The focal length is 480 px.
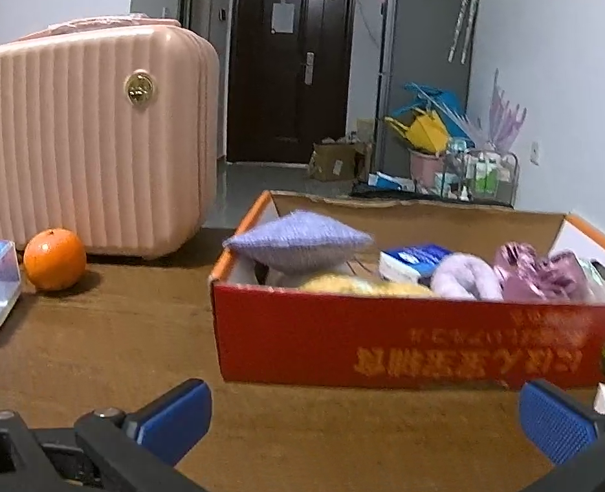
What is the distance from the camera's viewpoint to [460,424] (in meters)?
0.269

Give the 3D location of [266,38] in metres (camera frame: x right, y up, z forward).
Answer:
(-0.401, 2.037, 4.471)

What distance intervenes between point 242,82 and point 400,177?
2.341 metres

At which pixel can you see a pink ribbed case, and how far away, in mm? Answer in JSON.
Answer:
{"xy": [85, 155], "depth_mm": 446}

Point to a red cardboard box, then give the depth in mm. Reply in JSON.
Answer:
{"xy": [435, 336], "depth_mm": 283}

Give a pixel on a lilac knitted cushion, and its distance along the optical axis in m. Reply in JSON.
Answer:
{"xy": [299, 239], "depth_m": 0.320}

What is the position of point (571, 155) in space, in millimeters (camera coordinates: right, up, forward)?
(890, 314, 1427)

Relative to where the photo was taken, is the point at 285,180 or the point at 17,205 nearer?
the point at 17,205

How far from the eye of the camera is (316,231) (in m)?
0.326

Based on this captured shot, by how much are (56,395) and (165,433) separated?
0.225 m

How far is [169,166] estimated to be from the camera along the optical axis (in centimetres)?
44.9

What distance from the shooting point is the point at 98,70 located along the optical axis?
417 millimetres

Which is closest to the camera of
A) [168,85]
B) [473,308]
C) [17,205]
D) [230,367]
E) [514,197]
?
[473,308]

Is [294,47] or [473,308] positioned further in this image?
[294,47]

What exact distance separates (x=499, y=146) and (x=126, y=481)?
2403 mm

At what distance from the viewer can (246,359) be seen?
30.1 cm

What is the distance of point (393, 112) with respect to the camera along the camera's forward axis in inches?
111.27

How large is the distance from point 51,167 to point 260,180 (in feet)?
12.486

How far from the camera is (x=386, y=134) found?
9.852 ft

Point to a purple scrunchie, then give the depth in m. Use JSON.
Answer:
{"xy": [538, 272], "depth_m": 0.348}

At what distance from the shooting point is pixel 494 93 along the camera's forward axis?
2.277 m
